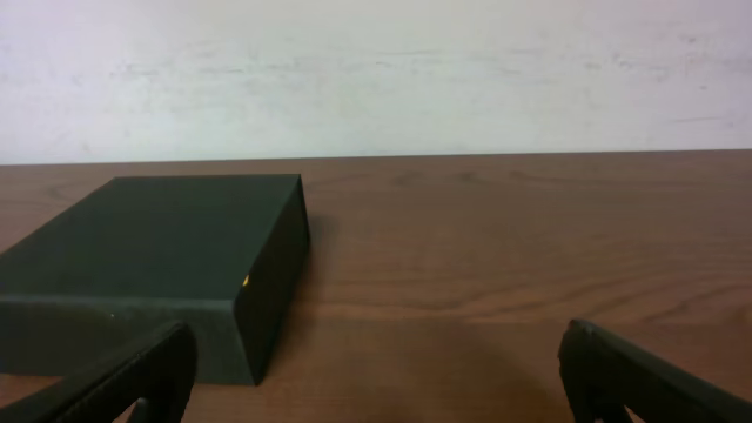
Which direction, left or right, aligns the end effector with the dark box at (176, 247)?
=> left
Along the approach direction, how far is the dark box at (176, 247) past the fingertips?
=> 17.5 cm
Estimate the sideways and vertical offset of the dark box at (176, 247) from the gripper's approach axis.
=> left: 14.8 cm and down: 7.3 cm
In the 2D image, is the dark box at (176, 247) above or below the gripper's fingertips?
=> above
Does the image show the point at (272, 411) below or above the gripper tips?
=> below
